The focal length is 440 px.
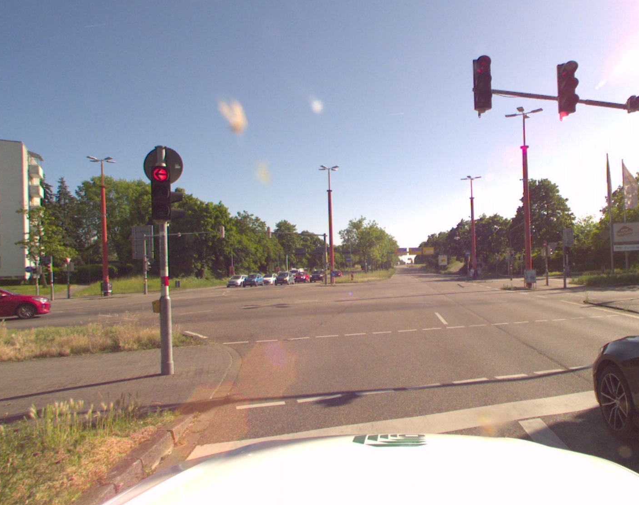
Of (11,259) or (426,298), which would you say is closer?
(426,298)

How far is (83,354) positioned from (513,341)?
8.81 metres

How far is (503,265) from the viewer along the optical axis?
72.2 meters

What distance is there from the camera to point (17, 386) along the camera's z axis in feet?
23.1

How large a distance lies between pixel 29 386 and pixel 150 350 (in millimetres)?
2820

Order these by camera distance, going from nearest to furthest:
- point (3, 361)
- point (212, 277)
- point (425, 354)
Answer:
point (425, 354) → point (3, 361) → point (212, 277)

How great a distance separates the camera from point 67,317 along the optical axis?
20.0 metres

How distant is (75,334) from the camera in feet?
35.2

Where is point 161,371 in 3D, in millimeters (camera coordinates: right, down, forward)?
(-2402, 1855, 7303)

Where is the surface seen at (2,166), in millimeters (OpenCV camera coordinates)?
(-39349, -10636, 63025)

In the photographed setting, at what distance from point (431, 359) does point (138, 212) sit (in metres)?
84.1

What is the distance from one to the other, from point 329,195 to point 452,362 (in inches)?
1679

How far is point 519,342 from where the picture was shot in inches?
336

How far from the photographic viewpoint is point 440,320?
12.6 meters

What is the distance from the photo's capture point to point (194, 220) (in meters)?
66.7

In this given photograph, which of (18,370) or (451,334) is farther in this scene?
(451,334)

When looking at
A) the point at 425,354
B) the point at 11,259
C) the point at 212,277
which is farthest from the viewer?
the point at 212,277

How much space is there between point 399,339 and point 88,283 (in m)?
62.4

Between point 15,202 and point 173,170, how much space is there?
218 feet

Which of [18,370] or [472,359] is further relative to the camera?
[18,370]

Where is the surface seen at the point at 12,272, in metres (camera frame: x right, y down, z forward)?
(-38.29, 2.65, 62.67)

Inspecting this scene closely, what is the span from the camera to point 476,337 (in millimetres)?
9427

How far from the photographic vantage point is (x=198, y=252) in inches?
2885
